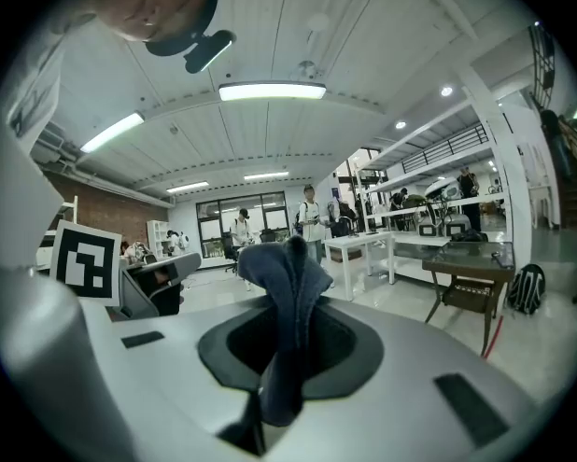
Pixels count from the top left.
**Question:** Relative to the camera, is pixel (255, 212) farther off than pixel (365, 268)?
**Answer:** yep

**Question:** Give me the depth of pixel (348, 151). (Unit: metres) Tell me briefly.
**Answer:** By my estimate, pixel (348, 151) is 3.25 m from the camera.

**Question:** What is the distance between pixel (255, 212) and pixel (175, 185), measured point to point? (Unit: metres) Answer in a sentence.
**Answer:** The actual distance between pixel (255, 212) and pixel (175, 185) is close to 2.86 m.

